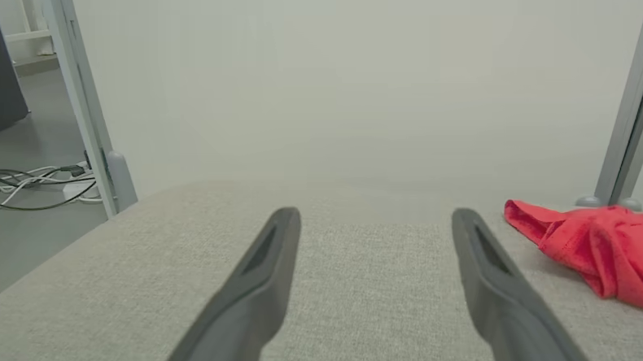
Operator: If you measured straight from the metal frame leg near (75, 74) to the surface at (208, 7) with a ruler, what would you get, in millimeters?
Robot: 377 mm
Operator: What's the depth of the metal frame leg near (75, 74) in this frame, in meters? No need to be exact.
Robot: 0.90 m
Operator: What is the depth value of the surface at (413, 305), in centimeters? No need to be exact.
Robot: 26 cm
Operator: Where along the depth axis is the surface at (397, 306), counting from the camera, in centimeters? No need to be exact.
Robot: 26 cm
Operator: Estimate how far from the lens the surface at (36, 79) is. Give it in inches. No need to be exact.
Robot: 105 in
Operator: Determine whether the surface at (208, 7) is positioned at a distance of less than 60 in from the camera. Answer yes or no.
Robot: yes
